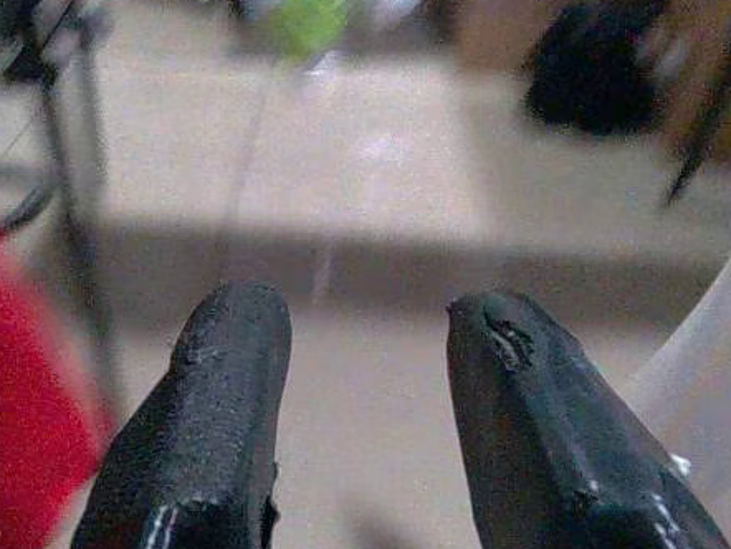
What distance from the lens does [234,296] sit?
0.287ft

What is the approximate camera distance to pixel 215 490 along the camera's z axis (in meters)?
0.058

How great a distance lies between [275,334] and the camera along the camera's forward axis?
8.2 centimetres

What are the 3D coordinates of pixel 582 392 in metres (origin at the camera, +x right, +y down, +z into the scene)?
(0.022, 0.012, 0.071)

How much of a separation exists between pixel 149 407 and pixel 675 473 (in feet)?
0.168

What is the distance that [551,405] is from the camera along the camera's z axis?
0.226 ft

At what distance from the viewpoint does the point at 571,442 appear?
0.213ft

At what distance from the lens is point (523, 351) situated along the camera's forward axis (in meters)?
0.077

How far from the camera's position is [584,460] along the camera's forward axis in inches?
2.51

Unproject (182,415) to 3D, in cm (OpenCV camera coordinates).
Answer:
(-1.8, 1.4, 6.5)

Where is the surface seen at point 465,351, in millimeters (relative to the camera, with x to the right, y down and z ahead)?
(13, 10, 90)

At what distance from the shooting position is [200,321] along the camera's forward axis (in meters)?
0.081

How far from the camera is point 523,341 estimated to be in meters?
0.079
